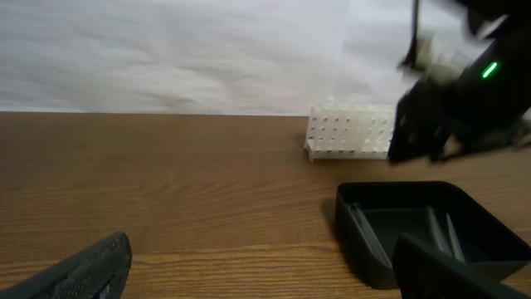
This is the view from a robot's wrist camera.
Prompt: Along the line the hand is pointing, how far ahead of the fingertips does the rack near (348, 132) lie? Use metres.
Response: Still 0.380m.

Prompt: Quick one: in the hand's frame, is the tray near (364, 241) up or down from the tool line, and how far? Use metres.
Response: The up/down offset of the tray near (364, 241) from the tool axis, in the gripper frame, is 0.136m down.

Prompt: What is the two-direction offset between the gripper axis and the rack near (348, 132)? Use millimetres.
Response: The gripper should go 148mm to the right and 111mm down.

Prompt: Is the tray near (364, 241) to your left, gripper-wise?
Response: no

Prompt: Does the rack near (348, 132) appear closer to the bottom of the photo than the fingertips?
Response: No.

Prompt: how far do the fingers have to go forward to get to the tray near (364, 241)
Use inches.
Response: 5.6in from the fingertips.

